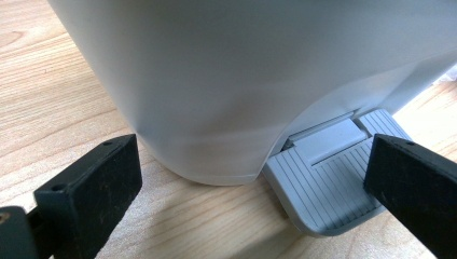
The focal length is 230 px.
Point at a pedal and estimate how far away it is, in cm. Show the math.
Location: (329, 178)
Edges: (320, 125), (369, 217)
Span in the image = sqrt((369 - 320)^2 + (217 - 125)^2) = 104 px
Physical span: about 3.8 cm
Distance = focal length * physical span / span in the image = 230 * 3.8 / 104 = 8.4 cm
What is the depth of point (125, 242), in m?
0.10
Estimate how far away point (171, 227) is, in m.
0.10
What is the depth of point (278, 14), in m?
0.04
